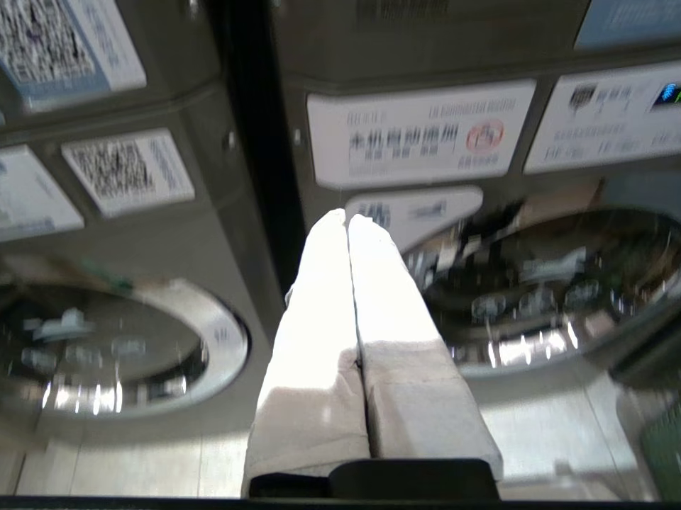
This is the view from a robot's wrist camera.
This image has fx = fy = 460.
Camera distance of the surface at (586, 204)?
57.2 cm
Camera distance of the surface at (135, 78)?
35.8 cm
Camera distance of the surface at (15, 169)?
39.7 cm
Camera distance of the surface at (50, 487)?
111.8 cm
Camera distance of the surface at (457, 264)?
65.0 cm
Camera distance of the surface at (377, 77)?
38.5 cm
